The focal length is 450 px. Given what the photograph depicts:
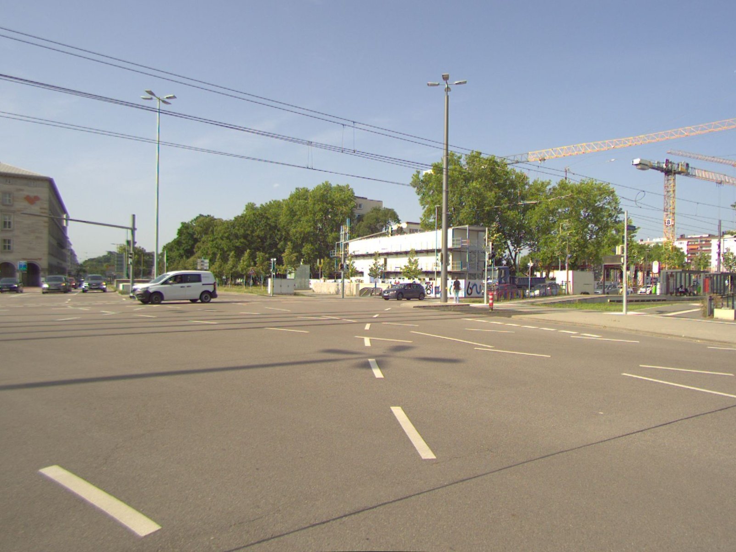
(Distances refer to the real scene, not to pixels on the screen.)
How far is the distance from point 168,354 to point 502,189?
7413 centimetres

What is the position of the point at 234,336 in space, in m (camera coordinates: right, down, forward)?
(-3.01, 1.31, 10.26)

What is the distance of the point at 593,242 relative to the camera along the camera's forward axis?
7077cm

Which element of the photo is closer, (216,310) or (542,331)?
(542,331)

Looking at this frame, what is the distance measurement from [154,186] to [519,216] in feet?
181

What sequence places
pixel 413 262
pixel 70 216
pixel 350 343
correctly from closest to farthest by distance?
pixel 350 343 < pixel 70 216 < pixel 413 262

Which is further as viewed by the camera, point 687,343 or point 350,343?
point 687,343

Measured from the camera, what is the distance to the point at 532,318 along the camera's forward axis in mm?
16090

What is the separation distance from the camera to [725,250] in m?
62.2

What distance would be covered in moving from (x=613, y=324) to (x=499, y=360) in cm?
764

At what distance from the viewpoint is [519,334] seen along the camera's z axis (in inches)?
463

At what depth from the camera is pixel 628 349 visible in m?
9.81

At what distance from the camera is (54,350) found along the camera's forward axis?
325 inches

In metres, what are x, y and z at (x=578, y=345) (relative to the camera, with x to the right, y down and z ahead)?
(4.80, 1.52, 10.20)

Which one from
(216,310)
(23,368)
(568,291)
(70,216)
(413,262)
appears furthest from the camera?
(413,262)

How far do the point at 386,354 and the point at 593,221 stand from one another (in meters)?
70.3

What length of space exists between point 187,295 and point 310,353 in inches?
768

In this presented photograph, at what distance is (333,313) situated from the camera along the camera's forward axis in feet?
57.0

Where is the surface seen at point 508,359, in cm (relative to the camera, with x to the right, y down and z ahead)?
(260, 148, 830)

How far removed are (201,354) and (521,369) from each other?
5.53 m

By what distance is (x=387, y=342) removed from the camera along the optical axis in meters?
9.95

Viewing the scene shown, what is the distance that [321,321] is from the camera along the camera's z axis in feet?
46.3

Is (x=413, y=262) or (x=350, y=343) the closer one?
(x=350, y=343)
